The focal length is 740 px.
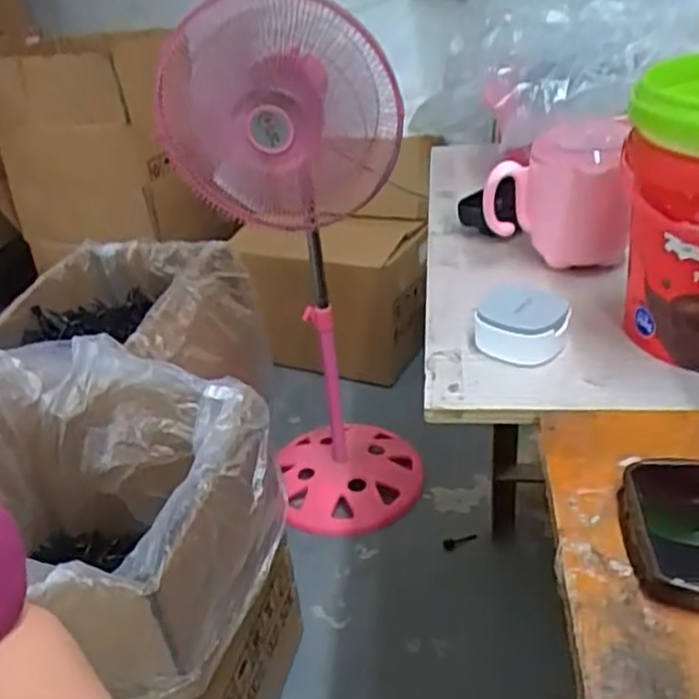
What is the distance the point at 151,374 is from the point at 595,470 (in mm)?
654

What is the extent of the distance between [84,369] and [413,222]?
0.869m

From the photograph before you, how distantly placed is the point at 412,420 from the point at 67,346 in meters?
0.899

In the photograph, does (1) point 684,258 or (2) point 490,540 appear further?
(2) point 490,540

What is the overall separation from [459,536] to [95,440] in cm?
65.6

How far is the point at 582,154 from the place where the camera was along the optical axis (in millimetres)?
510

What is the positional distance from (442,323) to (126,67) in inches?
55.71

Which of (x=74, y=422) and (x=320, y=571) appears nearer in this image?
(x=74, y=422)

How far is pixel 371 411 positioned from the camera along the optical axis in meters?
1.761

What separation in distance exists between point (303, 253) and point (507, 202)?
902 mm

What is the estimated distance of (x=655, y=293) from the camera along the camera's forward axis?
44.2 centimetres

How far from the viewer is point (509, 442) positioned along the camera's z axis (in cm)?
119.2

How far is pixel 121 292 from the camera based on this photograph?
1419mm

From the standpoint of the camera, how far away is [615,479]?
1.197 feet

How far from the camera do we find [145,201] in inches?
69.42

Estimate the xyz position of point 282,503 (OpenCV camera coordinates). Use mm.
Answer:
(-89, 204, 966)

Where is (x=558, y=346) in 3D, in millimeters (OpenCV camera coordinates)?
(129, -1, 462)

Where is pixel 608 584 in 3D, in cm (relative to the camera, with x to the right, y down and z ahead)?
(11.1, 10.1, 31.9)

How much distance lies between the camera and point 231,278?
1350 mm

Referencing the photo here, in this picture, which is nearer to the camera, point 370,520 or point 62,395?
point 62,395

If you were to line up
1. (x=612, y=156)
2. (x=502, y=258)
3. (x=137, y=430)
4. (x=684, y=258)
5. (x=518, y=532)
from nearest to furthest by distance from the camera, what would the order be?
(x=684, y=258) → (x=612, y=156) → (x=502, y=258) → (x=137, y=430) → (x=518, y=532)

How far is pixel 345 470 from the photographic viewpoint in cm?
141.3

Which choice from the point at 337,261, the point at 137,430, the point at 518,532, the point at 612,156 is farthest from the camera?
the point at 337,261
